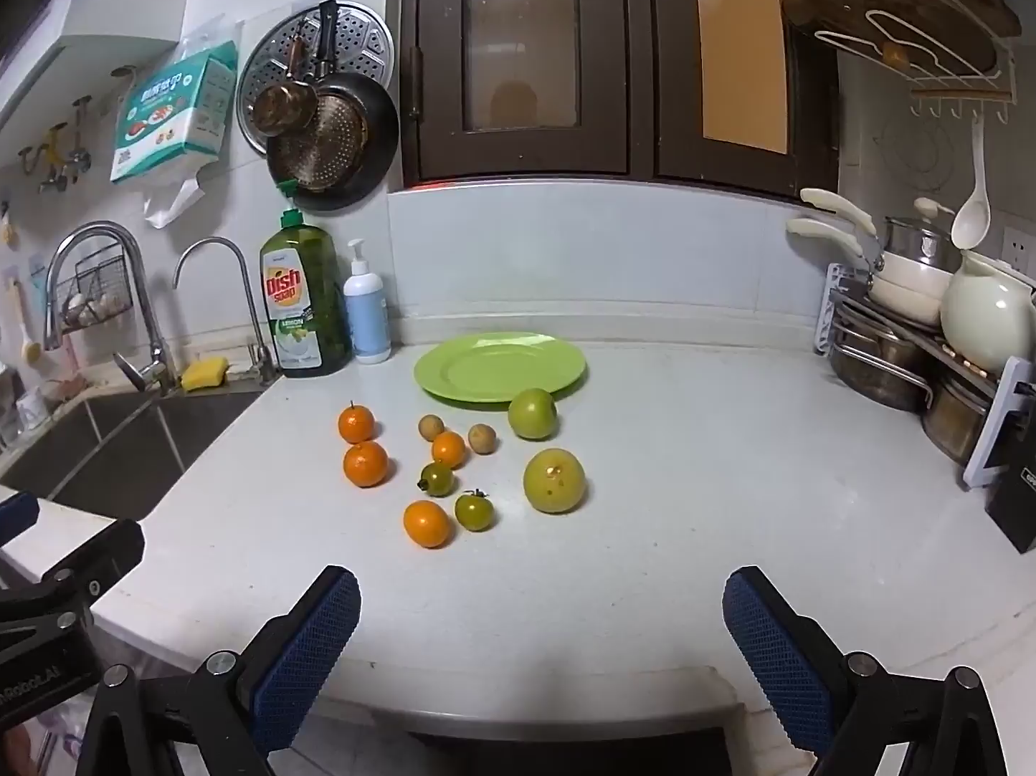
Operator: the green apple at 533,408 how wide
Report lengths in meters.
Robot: Approximately 0.047 meters.
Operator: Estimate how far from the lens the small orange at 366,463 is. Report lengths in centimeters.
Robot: 36.4 centimeters from the camera.
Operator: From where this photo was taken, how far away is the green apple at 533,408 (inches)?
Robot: I'd say 16.5 inches.
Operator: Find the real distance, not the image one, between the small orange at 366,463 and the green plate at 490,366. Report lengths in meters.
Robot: Estimated: 0.266 meters.
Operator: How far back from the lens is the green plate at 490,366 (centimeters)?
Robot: Looks like 58.8 centimeters.
